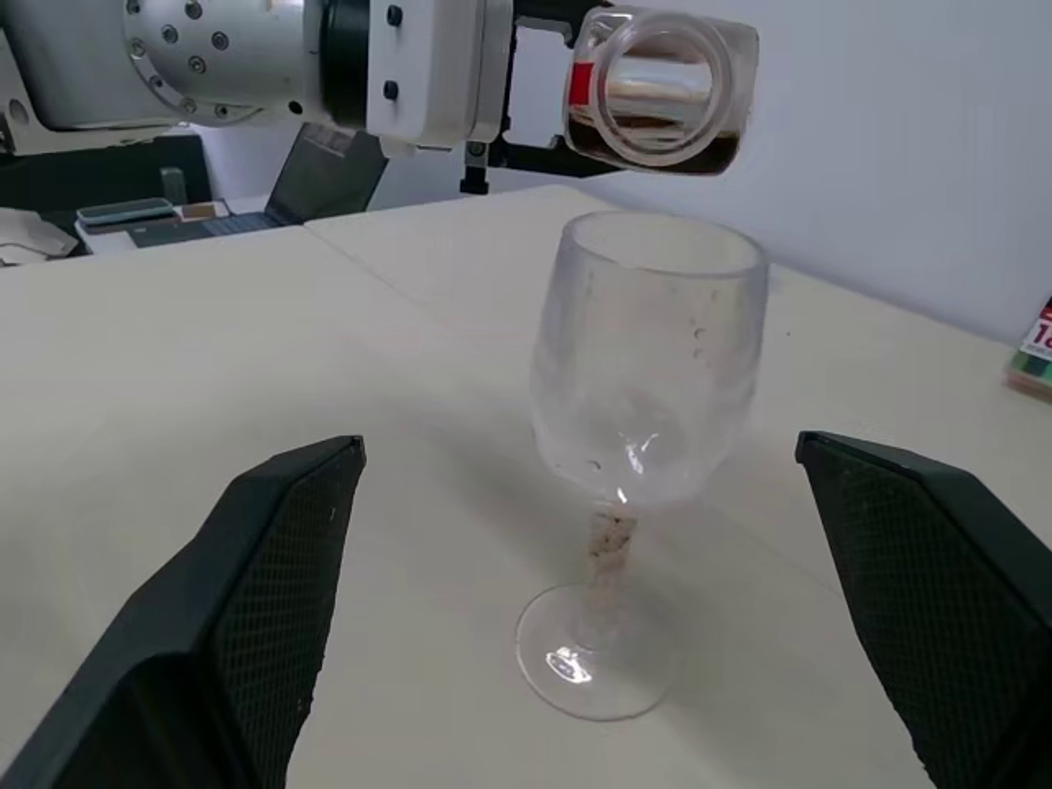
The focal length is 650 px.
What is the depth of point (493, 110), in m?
0.207
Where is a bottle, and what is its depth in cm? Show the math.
Pixel: (630, 114)
Edge pixels: (569, 79), (750, 104)
Span in the image = sqrt((750 - 569)^2 + (104 - 79)^2) = 183 px
Physical span: about 5.3 cm
Depth = focal length * physical span / span in the image = 650 * 5.3 / 183 = 18.8 cm
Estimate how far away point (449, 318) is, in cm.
55.9
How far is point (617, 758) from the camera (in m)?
0.239
